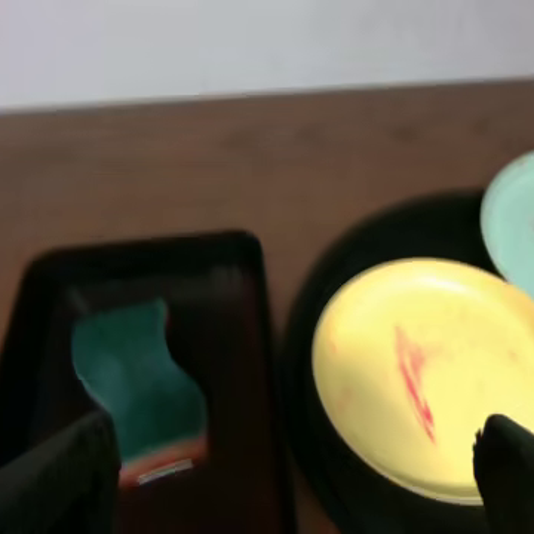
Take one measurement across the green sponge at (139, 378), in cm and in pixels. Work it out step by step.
Real span ≈ 5.8 cm
Edge pixels: (93, 398), (175, 363)
Span in the image = √((175 − 93)² + (398 − 363)²) = 89 px
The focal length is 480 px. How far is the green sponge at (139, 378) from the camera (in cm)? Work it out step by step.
Depth = focal length × real span / span in the image = 480 × 5.8 / 89 = 31.3 cm
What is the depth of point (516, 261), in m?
0.406
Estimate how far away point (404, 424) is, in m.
0.328
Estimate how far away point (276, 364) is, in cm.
34.8
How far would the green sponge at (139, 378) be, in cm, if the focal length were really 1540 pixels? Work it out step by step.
Depth = focal length × real span / span in the image = 1540 × 5.8 / 89 = 100.4 cm
